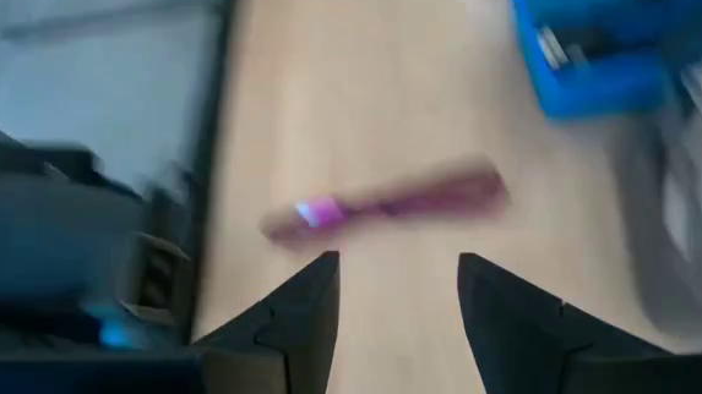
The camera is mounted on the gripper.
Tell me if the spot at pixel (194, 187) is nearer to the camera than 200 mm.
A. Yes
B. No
B. No
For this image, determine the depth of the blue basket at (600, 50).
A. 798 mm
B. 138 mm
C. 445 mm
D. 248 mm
D. 248 mm
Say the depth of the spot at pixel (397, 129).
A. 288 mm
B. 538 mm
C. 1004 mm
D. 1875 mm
A. 288 mm
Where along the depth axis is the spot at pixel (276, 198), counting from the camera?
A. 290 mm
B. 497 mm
A. 290 mm
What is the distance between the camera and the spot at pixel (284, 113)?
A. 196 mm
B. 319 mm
B. 319 mm
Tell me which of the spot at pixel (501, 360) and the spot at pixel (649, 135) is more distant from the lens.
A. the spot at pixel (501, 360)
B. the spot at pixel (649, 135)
B. the spot at pixel (649, 135)
